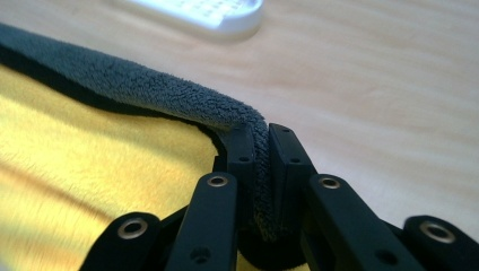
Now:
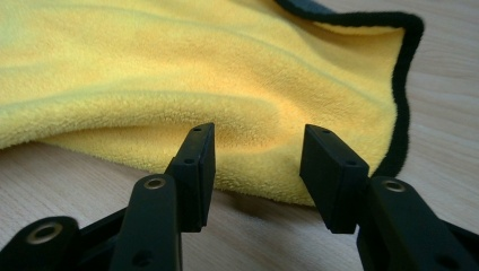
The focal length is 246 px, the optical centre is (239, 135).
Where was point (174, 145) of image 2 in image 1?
hidden
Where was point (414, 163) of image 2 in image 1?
hidden
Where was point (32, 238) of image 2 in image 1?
on the gripper
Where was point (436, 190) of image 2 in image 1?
hidden
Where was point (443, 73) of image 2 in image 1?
[407, 127]
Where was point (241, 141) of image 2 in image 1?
hidden
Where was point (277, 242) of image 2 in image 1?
out of view
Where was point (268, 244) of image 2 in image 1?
out of view
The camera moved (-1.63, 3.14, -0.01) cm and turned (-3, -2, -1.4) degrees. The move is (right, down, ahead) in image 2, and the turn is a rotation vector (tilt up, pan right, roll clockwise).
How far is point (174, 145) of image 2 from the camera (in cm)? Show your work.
Same point in image 1: hidden, so can't triangulate
Estimated depth ≈ 12.0 cm
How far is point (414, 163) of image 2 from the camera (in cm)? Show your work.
Same point in image 1: hidden, so can't triangulate
Estimated depth ≈ 13.4 cm
